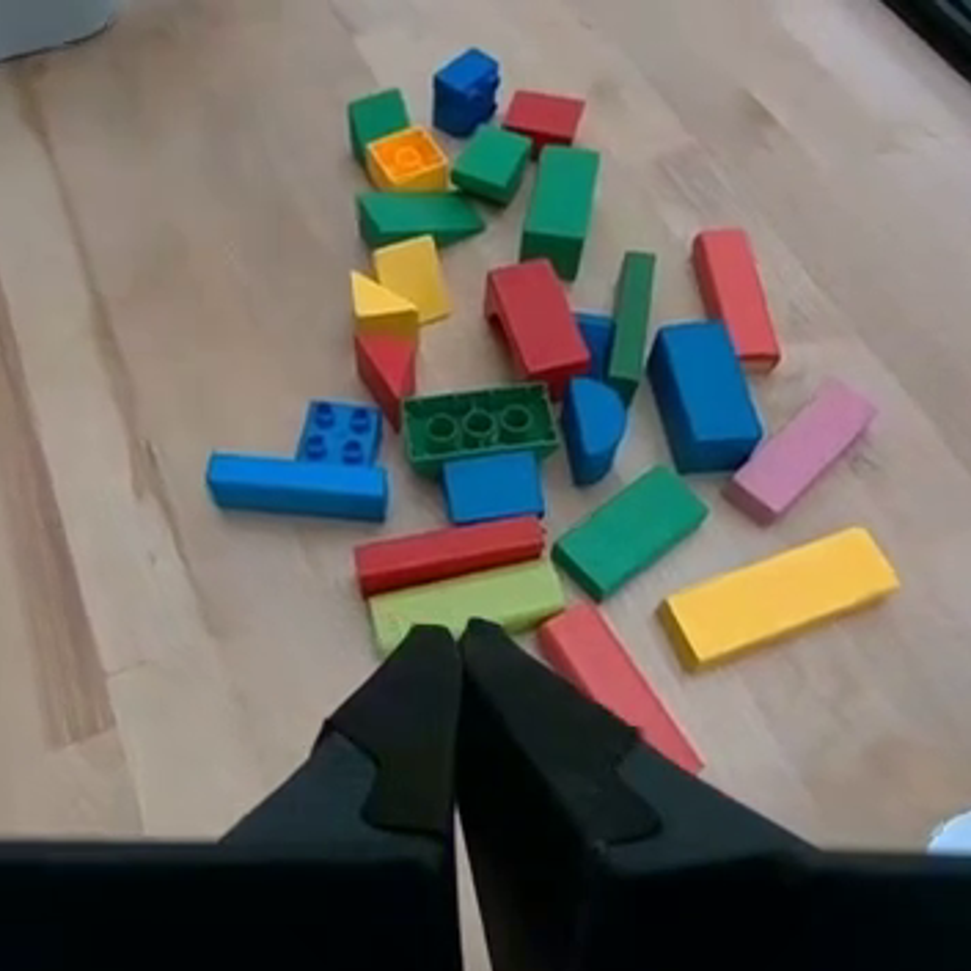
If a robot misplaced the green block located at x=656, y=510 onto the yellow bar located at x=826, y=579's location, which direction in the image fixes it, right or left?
left
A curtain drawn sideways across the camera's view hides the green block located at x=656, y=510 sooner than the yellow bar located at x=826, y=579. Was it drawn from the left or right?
left
